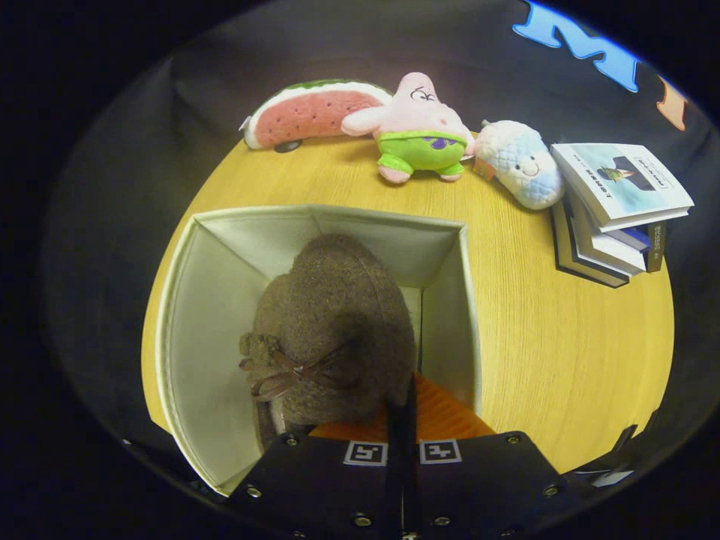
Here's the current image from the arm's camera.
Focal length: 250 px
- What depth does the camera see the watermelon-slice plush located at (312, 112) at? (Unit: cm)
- It's about 32.9 centimeters away.
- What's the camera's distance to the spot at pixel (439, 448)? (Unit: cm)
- I'd say 5.6 centimeters.
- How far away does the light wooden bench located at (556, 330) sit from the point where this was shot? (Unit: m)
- 0.258 meters.
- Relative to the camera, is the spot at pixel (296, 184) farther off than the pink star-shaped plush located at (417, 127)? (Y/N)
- Y
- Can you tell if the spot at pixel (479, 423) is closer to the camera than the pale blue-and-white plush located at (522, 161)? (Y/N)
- Y
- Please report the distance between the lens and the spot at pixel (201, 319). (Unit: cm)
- Close to 16.1 centimeters.
